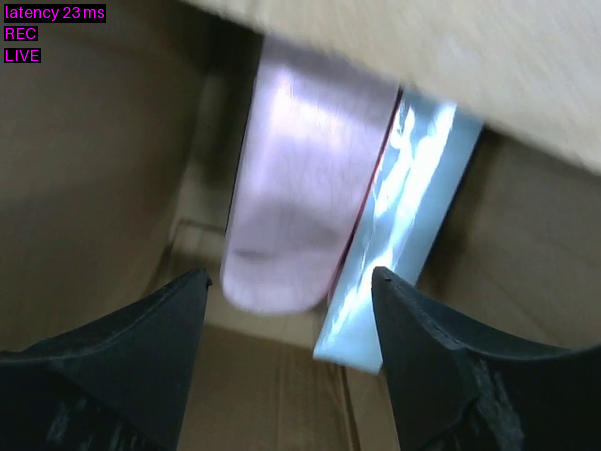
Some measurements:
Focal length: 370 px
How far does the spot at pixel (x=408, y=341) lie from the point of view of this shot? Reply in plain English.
It's about 10.1 centimeters away.

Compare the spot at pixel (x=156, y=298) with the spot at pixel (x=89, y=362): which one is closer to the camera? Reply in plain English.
The nearer one is the spot at pixel (x=89, y=362).

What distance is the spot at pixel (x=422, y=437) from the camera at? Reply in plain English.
The camera is 9.1 centimeters from the spot at pixel (x=422, y=437).

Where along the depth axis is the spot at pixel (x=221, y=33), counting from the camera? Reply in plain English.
Looks like 20.9 centimeters.

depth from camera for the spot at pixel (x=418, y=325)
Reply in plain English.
Somewhere near 9.2 centimeters.

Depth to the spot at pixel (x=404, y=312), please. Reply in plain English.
I'd estimate 10.4 centimeters.

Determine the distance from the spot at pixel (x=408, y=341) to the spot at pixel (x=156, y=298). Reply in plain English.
Close to 7.4 centimeters.

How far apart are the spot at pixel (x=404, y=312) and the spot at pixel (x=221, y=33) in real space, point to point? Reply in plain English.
18.7 centimeters

